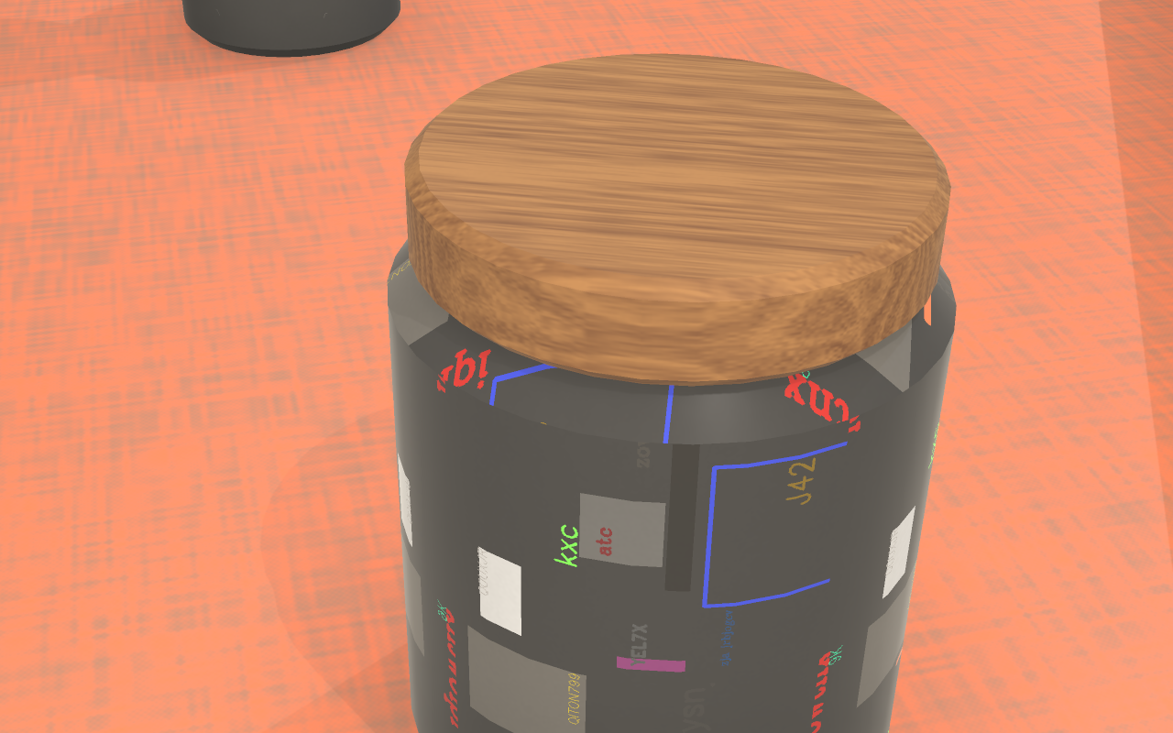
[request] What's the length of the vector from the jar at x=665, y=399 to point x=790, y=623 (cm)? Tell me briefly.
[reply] Around 4.0 cm, point to point.
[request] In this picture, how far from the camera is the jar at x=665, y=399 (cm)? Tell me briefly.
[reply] It's about 19.6 cm away.
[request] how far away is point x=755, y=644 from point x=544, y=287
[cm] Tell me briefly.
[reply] They're about 5.9 cm apart.
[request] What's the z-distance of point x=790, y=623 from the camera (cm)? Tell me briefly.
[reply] It's roughly 21.5 cm from the lens.
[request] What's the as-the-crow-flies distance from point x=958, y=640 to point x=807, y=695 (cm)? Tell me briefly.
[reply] Straight line: 7.2 cm.
